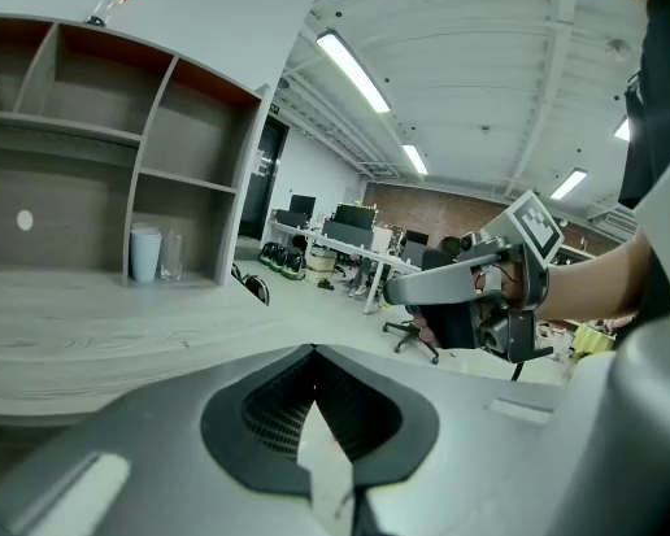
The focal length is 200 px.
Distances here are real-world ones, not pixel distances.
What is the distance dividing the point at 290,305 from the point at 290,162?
117.93 inches

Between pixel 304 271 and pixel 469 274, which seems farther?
pixel 304 271

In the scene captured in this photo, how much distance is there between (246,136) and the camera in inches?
17.48

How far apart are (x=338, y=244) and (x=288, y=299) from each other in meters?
0.992

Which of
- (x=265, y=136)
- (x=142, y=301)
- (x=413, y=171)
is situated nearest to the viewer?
(x=142, y=301)

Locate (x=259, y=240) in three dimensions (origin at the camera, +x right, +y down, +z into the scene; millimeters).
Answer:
(-1499, -531, 3648)

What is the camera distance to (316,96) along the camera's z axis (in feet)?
7.382

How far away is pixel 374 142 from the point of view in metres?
3.577

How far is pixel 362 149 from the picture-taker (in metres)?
3.891

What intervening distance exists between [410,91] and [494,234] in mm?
2923

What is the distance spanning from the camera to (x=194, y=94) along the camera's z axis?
336 mm

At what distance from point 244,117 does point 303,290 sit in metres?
2.414

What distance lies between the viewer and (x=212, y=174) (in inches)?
18.83

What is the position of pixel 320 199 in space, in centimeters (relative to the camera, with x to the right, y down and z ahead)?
(-34.3, -165.1, 448.4)

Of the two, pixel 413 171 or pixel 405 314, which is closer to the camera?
pixel 405 314

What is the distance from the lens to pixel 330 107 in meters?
2.414

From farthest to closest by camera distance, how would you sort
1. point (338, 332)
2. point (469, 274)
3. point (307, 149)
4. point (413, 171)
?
point (413, 171) → point (307, 149) → point (338, 332) → point (469, 274)

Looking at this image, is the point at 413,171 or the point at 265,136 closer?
the point at 265,136

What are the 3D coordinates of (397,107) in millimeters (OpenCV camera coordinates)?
(991, -2344, 2306)

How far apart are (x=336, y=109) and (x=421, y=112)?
51.04 inches

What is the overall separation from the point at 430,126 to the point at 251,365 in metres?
3.741

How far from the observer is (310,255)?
3158 mm

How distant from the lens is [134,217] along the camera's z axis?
0.353 meters
